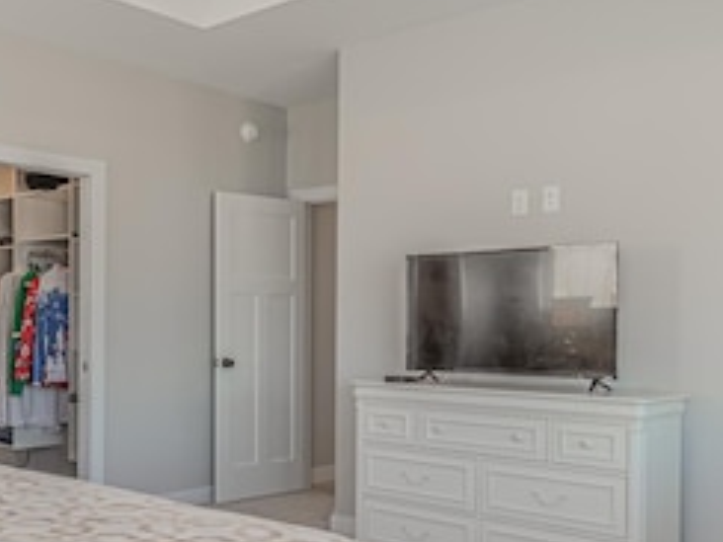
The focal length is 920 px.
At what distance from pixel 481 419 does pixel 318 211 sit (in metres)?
3.23

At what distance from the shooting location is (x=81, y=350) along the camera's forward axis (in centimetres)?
473

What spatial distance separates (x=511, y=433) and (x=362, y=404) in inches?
27.5

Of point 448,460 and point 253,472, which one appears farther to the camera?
point 253,472

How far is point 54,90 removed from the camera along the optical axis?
15.1ft

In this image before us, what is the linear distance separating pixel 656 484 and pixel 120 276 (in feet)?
9.14

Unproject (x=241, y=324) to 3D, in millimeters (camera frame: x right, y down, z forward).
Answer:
(-740, 328, 5545)

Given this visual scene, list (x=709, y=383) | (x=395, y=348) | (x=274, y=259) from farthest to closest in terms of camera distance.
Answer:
(x=274, y=259) → (x=395, y=348) → (x=709, y=383)

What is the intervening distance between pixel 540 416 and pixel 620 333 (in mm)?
609

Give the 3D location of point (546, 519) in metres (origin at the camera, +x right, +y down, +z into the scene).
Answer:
(0.69, 0.97, 3.74)

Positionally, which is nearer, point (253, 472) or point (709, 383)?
point (709, 383)

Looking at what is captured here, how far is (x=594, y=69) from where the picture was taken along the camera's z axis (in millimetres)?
4266

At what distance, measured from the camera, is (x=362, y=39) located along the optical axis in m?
4.88

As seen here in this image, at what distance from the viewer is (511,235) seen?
445cm

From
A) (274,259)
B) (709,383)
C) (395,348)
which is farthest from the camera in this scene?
(274,259)

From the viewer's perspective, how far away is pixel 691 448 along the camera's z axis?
3.94 meters

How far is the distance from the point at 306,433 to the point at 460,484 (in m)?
2.27

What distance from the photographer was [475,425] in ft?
12.8

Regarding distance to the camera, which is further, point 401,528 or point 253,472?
point 253,472

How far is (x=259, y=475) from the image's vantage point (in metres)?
5.63

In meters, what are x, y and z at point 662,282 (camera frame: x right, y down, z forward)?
(1.17, 0.06, 4.06)

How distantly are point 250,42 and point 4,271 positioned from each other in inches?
84.6

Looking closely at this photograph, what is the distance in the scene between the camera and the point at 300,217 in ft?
19.9
